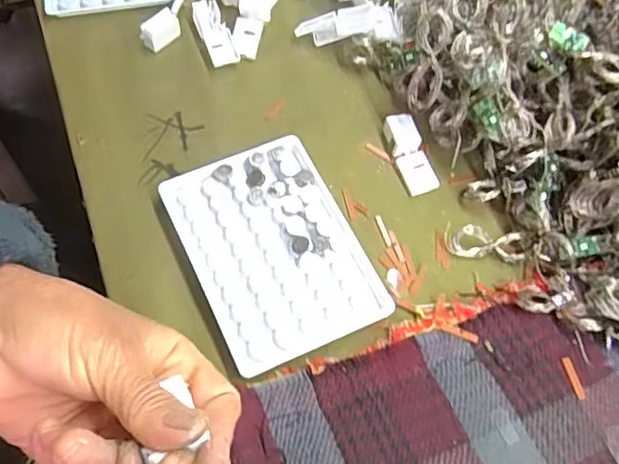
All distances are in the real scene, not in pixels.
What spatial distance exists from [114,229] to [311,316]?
0.429 ft

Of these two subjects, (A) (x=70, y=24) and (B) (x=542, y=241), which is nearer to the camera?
(B) (x=542, y=241)

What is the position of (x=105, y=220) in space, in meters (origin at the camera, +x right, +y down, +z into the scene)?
(-0.125, -0.007, 0.345)

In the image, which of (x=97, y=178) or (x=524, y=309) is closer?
(x=524, y=309)

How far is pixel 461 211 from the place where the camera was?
367mm

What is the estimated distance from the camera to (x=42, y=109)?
1.273 metres

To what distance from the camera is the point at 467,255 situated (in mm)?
354

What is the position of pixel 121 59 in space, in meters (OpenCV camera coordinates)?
(-0.130, -0.119, 0.395)

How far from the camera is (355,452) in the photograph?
283 millimetres

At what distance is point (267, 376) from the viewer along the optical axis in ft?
0.990

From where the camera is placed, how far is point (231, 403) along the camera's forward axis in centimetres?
25.3

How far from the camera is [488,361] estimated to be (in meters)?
0.311

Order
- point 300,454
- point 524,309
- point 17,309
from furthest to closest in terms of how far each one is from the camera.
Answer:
point 524,309 > point 300,454 > point 17,309

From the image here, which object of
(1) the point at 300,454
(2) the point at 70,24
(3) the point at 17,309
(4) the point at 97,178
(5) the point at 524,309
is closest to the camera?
(3) the point at 17,309

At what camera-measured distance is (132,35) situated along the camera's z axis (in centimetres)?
40.1

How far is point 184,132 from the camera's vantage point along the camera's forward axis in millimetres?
379

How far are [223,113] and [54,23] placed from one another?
0.470 ft

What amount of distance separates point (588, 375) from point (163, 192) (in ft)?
0.850

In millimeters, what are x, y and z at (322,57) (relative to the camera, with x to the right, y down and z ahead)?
(9, -123, 412)

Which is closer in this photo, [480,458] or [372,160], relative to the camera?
[480,458]

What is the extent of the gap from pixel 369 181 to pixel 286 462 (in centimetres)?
18.0

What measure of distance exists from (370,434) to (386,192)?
15.3 cm

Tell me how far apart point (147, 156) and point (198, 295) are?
10.1 cm
